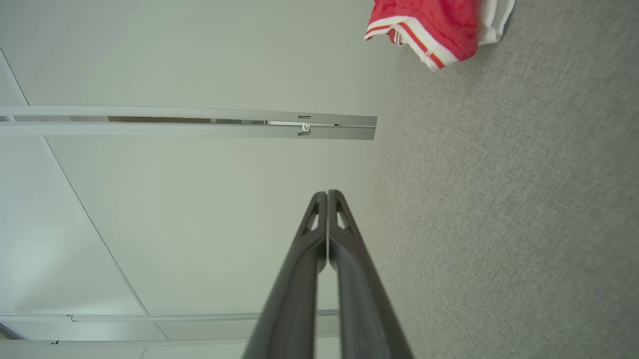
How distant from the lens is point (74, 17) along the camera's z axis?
21.85 inches

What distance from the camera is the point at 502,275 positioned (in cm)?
15.4

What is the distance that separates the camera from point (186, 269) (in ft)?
3.403

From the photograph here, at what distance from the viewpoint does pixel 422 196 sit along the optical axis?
247 mm

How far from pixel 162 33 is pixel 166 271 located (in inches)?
36.21

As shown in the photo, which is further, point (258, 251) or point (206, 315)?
point (206, 315)

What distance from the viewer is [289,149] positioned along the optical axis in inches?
30.53

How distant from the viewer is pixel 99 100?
66.2cm

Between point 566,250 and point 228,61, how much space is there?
71.4 cm

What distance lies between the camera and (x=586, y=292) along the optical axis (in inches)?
4.28

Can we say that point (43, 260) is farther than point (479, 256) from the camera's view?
Yes

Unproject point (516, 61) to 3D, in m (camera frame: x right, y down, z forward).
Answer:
(0.123, -0.071, 0.146)

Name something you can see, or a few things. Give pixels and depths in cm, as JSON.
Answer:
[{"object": "garment", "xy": [429, 20], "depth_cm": 17.3}]

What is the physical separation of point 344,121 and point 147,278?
1.073 m

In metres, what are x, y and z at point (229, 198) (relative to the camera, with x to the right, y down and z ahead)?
(-0.307, 0.074, 0.860)

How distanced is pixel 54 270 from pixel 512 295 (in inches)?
59.10

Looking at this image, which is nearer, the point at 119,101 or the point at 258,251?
the point at 119,101

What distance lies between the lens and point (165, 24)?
22.89 inches
